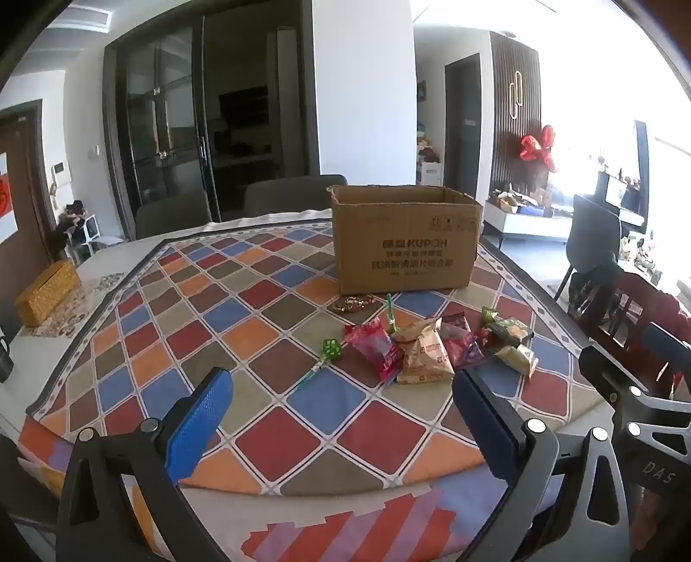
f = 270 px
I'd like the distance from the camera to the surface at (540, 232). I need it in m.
About 2.123 m

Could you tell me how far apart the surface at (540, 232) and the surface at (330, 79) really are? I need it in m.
About 2.389 m

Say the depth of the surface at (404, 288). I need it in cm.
About 42.4 cm

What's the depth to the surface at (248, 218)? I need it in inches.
About 33.1 in

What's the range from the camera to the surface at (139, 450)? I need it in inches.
About 1.9 in

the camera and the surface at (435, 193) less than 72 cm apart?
Yep

